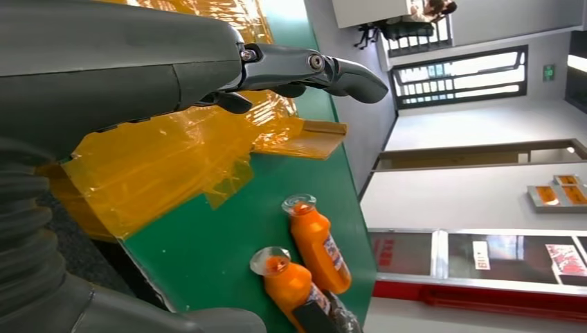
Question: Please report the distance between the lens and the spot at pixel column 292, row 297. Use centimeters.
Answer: 47.8

